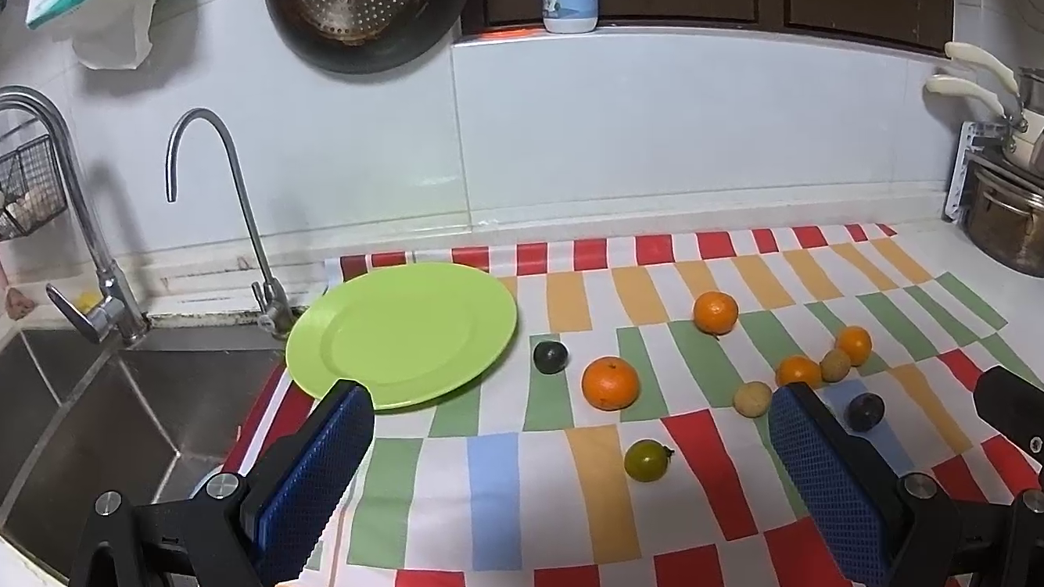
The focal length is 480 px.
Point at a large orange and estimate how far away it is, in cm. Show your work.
Position in the image: (608, 381)
Opposite edges: (581, 383), (639, 383)
Apparent size = 639 - 581 = 58 px
Real size: about 4.2 cm
Distance = focal length * real size / apparent size = 480 * 4.2 / 58 = 34.8 cm
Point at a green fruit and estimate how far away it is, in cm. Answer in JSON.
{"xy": [647, 459], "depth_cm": 27.6}
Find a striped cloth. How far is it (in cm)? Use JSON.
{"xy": [491, 576], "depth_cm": 22.3}
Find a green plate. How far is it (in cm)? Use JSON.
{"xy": [413, 332], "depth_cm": 42.8}
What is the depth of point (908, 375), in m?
0.334
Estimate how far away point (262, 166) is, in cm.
47.5
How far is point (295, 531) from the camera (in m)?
0.065
